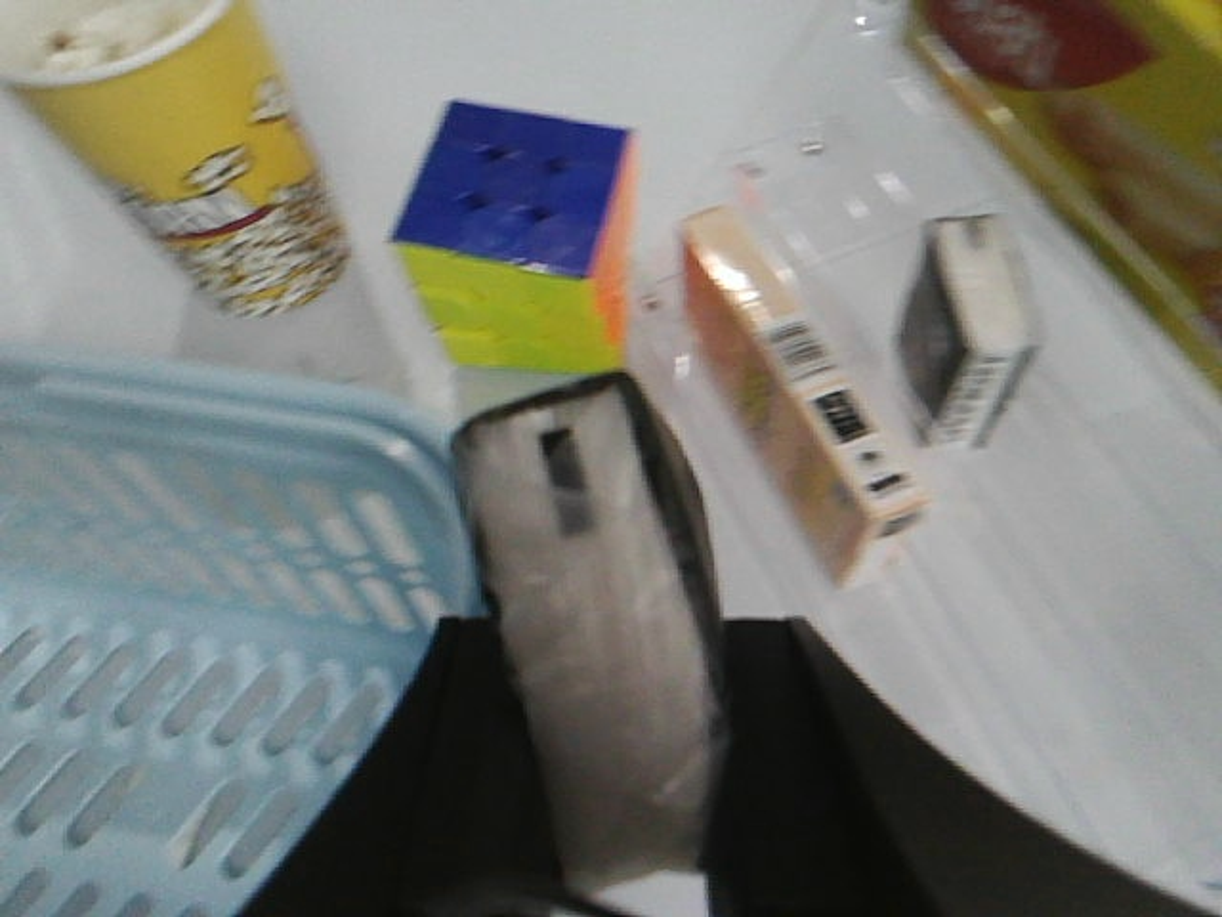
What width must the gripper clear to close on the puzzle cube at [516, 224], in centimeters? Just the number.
10.1
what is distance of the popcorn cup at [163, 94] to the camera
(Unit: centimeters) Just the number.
34.8
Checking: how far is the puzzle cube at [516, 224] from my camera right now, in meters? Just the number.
0.399
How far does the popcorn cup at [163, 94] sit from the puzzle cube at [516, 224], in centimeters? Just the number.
13.9
